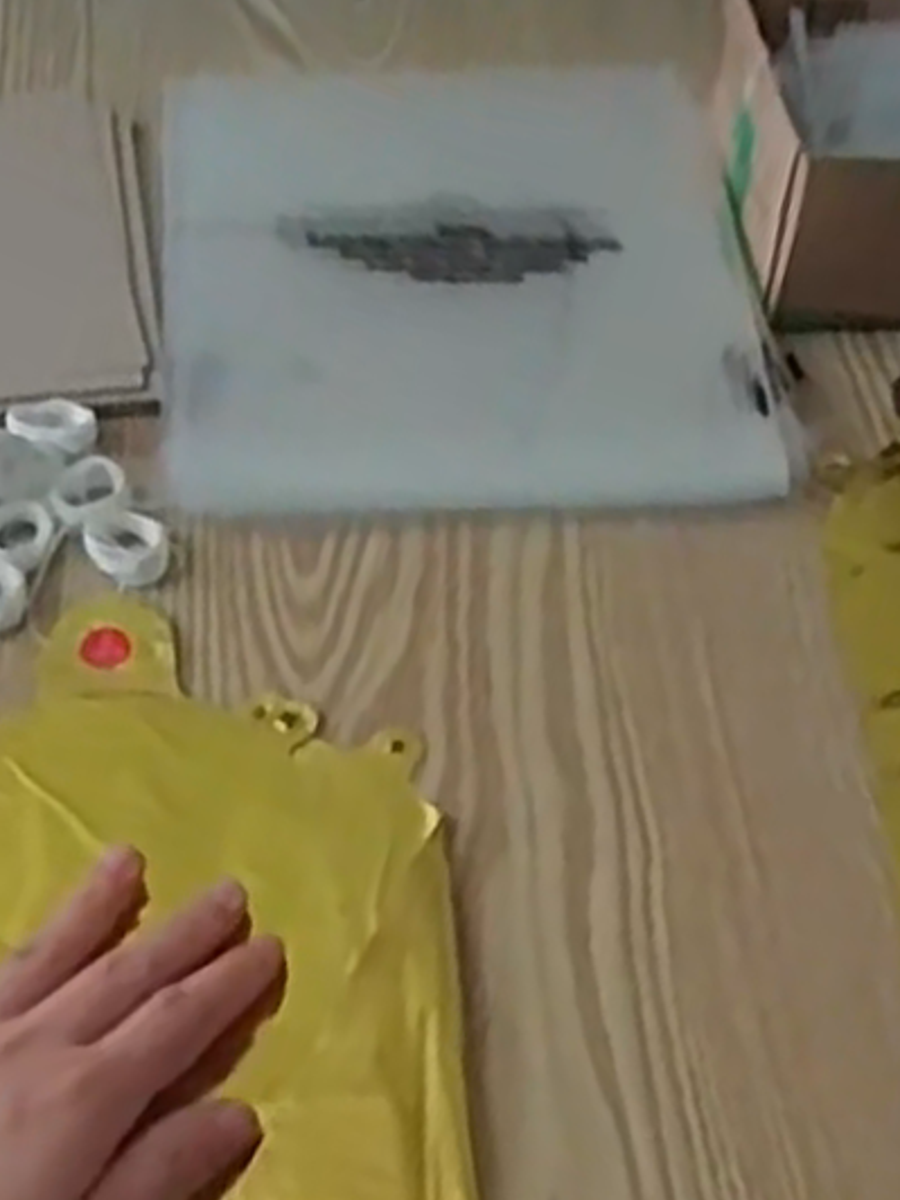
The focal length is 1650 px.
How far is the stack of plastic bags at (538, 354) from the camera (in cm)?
59.6
